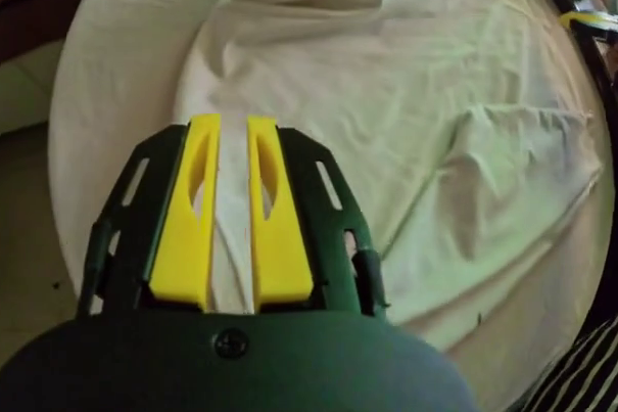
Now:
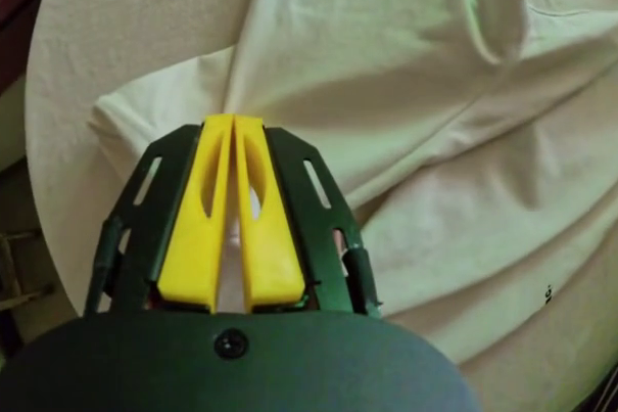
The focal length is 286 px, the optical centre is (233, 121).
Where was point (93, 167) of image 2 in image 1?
hidden
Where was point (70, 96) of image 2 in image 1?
[115, 130]
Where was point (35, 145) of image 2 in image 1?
[62, 171]
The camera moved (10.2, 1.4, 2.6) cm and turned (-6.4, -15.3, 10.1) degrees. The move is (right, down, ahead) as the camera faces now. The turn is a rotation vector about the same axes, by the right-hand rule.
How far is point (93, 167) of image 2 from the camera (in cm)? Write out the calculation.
In image 1: hidden, so can't triangulate
Depth by eye ≈ 19.7 cm
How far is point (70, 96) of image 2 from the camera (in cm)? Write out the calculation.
In image 1: (115, 130)
Lens distortion: too large to triangulate
Depth by eye ≈ 21.8 cm
